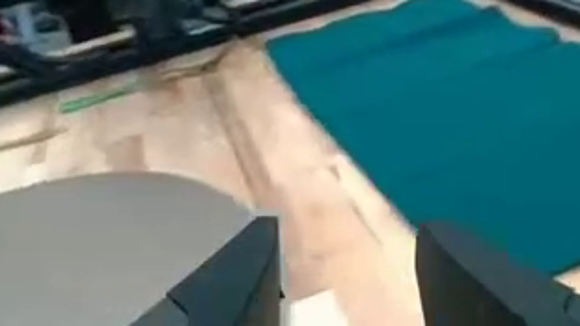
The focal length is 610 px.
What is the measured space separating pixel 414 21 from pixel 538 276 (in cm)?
60.0

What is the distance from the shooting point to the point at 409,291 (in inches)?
12.01

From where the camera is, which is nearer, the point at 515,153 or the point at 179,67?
the point at 515,153

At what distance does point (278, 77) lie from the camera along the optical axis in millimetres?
589

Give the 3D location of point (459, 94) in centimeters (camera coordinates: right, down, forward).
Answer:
(13.6, -5.5, 48.2)

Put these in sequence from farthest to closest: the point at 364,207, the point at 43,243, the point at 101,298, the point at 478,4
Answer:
the point at 478,4 → the point at 43,243 → the point at 364,207 → the point at 101,298

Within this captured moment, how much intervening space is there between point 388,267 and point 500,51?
11.72 inches

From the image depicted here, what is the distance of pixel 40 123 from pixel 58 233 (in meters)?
0.235

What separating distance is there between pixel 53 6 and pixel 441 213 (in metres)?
0.350

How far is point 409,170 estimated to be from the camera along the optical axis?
1.309 feet

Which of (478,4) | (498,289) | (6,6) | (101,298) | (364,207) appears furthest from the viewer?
(6,6)

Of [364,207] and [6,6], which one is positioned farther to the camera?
[6,6]

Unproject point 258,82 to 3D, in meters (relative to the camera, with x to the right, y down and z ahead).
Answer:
(-0.031, -0.078, 0.590)

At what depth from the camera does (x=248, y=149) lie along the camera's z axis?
18.57 inches

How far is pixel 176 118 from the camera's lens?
0.556 meters

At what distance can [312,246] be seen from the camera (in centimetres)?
35.2

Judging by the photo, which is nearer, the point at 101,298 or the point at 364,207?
the point at 101,298

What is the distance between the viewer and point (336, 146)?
0.452 meters

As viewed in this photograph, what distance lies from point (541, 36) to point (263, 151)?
0.282 metres

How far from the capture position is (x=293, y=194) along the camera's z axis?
403 mm

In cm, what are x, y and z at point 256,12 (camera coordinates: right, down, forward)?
(-4.3, -19.8, 78.6)

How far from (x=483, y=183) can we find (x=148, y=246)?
0.695 feet

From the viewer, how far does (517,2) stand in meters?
0.639
